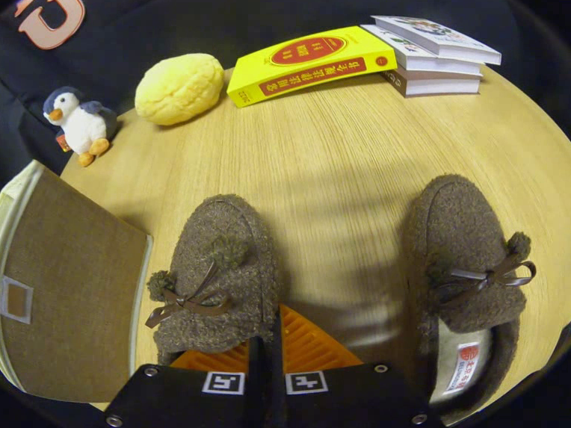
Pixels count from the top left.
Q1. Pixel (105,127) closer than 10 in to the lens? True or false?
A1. false

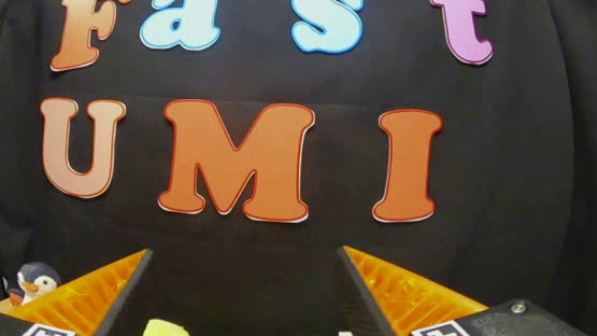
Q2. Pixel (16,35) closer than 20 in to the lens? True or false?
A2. false

